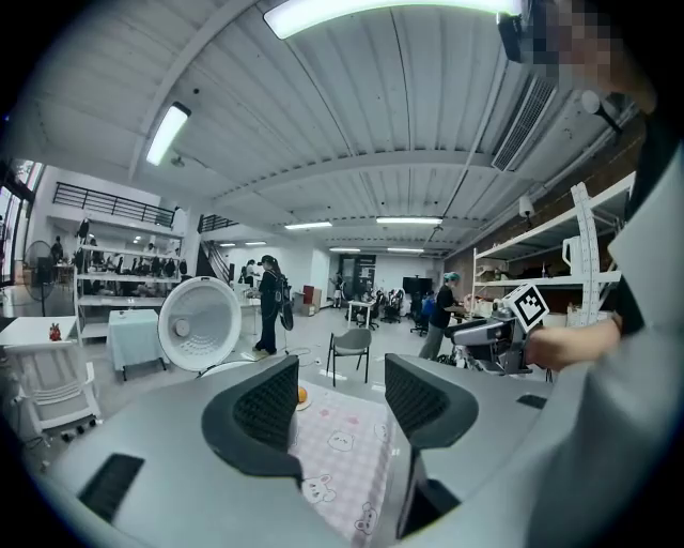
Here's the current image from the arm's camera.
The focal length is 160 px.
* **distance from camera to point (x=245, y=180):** 2.42 m.
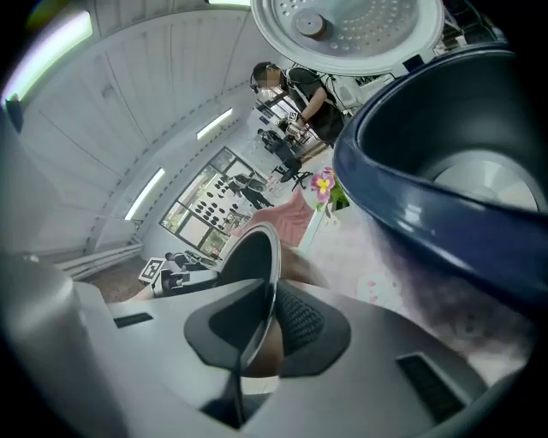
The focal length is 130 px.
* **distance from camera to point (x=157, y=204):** 3.25 m.
